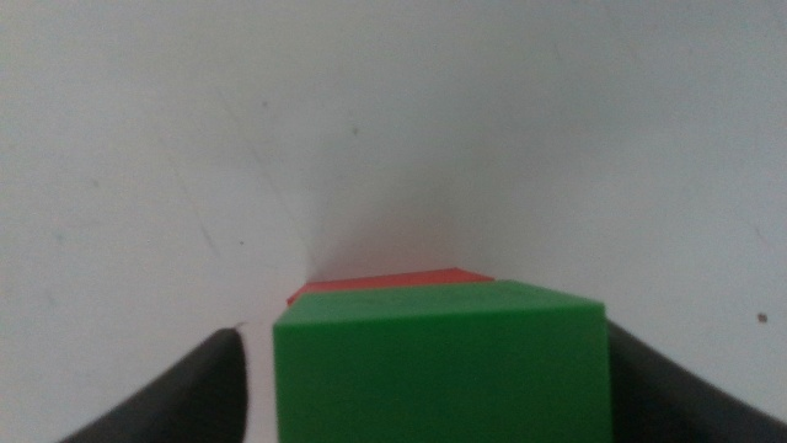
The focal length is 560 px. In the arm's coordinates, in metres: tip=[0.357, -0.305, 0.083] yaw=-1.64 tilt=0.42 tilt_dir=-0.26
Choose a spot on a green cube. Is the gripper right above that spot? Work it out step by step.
Green cube: pixel (437, 363)
Where the gripper would land: (417, 358)
Error right in the image ≈ 0.000 m
Error up in the image ≈ 0.006 m
Image right, in the arm's axes = (cos(yaw), sin(yaw)) = (cos(-1.64), sin(-1.64)) = (-0.069, -0.998)
Image up, in the arm's axes = (-sin(yaw), cos(yaw)) = (0.998, -0.069)
Move = error right × image right + error up × image up = 0.000 × (-0.069, -0.998) + 0.006 × (0.998, -0.069) = (0.006, 0.000) m
Goal = tip + move = (0.357, -0.305) + (0.006, 0.000) = (0.363, -0.305) m
Distance to move = √(0.006² + 0.000²) = 0.006 m
Lined up (within 0.02 m)? 0.006 < 0.02, so yes
